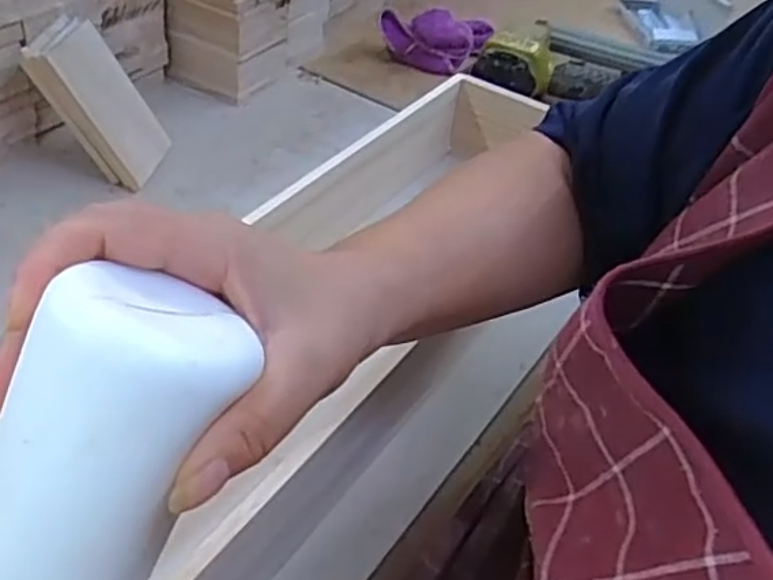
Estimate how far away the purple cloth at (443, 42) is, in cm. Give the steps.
Endpoints: (380, 17), (481, 49)
True span ≈ 11.4 cm
Span in pixels = √((481 − 380)² + (49 − 17)²) = 106 px
Focal length ≈ 760 px
Depth = focal length × true span ÷ span in pixels = 760 × 11.4 ÷ 106 = 81.7 cm
